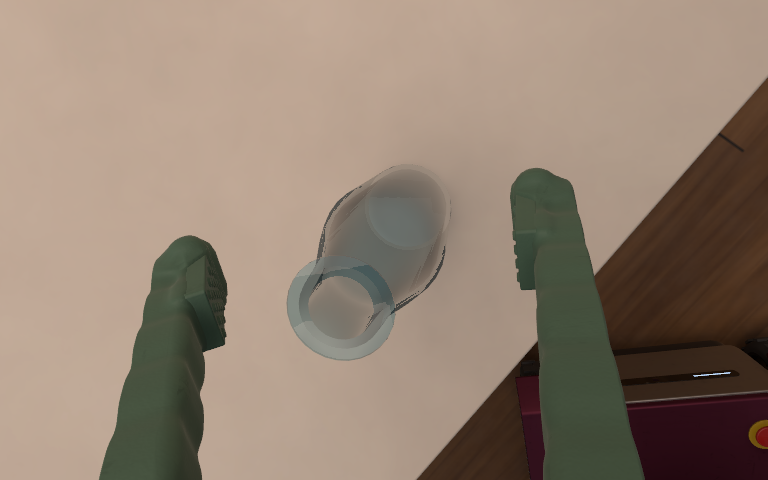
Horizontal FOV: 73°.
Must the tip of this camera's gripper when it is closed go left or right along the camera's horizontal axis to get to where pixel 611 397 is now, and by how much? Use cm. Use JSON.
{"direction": "right", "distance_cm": 4.0}

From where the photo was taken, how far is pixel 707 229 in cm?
98.0

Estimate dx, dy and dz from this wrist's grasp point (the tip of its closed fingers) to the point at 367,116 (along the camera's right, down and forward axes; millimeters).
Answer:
(-2, -65, 104)

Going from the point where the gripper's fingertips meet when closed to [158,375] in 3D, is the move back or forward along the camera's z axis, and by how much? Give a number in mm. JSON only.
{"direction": "back", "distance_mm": 68}

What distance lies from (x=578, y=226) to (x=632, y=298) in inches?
39.77

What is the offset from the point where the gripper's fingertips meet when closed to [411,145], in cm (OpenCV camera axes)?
(2.1, -4.9, 10.4)

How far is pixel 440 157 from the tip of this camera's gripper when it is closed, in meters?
0.12

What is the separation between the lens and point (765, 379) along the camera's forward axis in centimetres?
80.7

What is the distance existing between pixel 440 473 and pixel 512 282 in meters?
1.03

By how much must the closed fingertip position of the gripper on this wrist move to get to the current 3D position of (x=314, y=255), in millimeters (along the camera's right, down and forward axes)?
(-34, 11, 126)

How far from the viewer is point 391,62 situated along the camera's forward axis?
0.884ft

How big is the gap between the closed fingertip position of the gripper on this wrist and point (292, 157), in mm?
131

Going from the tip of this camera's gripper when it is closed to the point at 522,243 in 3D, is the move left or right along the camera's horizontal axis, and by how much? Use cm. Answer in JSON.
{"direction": "right", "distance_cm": 4.2}

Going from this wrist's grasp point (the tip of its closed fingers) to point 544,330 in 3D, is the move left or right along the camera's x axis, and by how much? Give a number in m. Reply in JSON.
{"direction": "right", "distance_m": 0.036}

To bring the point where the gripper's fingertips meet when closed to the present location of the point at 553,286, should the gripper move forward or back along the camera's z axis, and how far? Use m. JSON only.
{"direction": "back", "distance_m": 0.064}

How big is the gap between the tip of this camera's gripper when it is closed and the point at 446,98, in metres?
0.13

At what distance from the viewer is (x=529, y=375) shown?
0.98 metres

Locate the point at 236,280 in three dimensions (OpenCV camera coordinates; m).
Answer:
(-0.089, 0.024, 0.310)

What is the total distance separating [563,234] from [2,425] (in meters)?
0.41

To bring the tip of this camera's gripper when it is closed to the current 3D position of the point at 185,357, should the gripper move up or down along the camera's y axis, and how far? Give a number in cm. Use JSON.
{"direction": "down", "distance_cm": 2.8}
